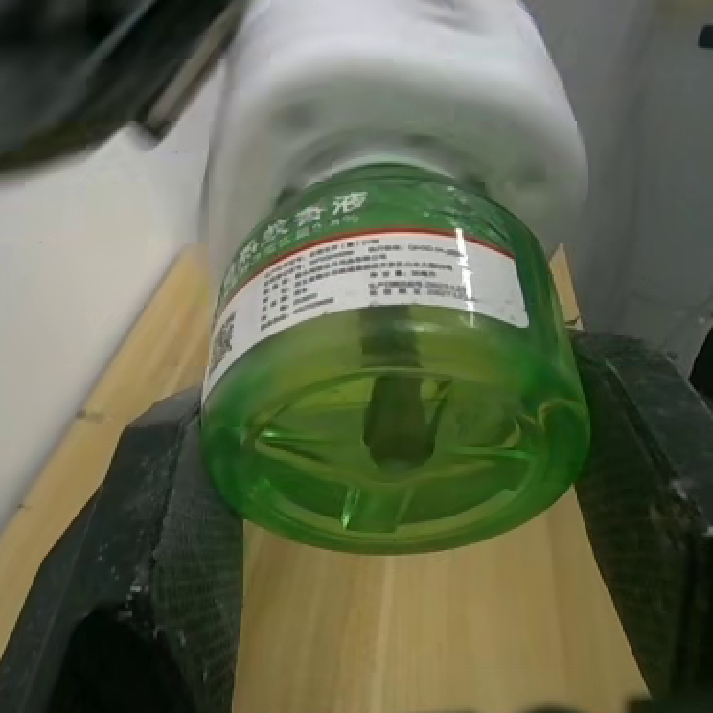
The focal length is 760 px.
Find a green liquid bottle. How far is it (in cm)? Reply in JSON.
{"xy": [345, 374], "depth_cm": 7.1}
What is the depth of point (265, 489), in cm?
8.2
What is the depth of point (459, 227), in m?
0.079
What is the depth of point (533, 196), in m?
0.100
